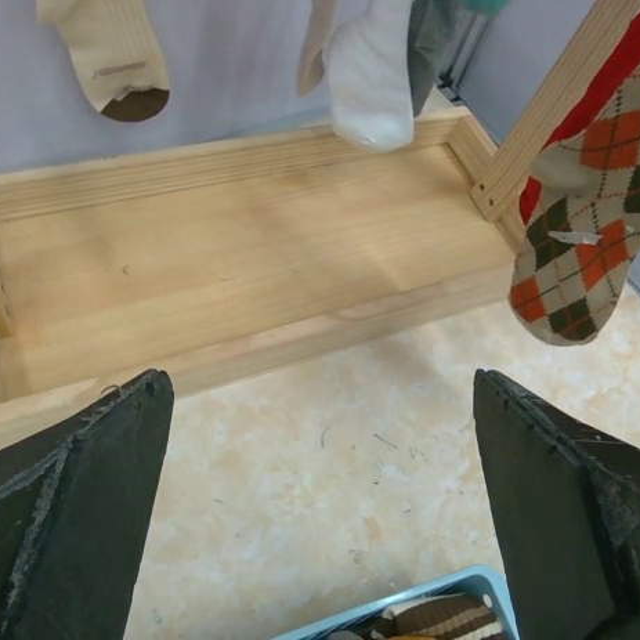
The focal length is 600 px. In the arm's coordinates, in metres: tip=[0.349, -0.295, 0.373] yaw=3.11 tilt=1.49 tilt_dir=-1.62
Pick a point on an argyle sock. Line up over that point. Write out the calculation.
Argyle sock: at (606, 201)
Going straight down, the gripper lands at: (232, 611)
Offset right in the image ≈ 0.170 m
Offset up in the image ≈ 0.164 m
Image right, in the arm's axes = (cos(yaw), sin(yaw)) = (cos(3.11), sin(3.11)) = (-1.000, 0.032)
Image up, in the arm's axes = (-sin(yaw), cos(yaw)) = (-0.032, -1.000)
Move = offset right · image right + offset up · image up = 0.170 · (-1.000, 0.032) + 0.164 · (-0.032, -1.000) = (-0.175, -0.159) m
Goal = tip + move = (0.349, -0.295) + (-0.175, -0.159) = (0.174, -0.454) m
Length of the move = √((-0.175)² + (-0.159)²) = 0.236 m
Lined up already (within 0.02 m)? 0.236 ≥ 0.02, so no
